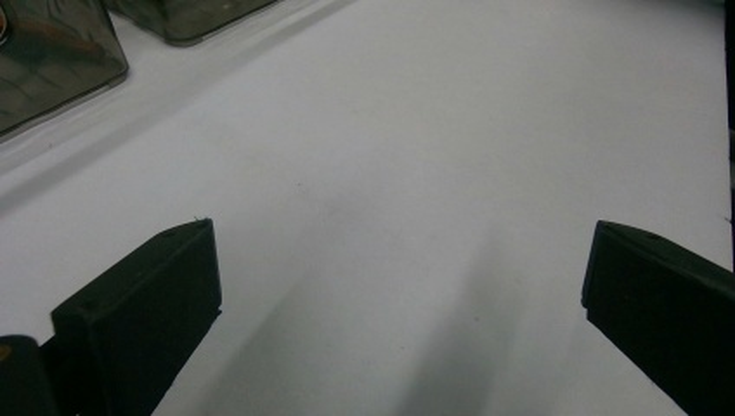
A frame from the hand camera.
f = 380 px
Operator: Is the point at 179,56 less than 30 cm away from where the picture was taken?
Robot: Yes
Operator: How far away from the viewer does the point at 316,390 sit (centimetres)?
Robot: 11 cm
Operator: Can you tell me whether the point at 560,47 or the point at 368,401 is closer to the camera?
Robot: The point at 368,401
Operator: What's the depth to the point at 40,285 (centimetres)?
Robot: 11 cm
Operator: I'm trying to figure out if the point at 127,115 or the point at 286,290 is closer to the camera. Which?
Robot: The point at 286,290
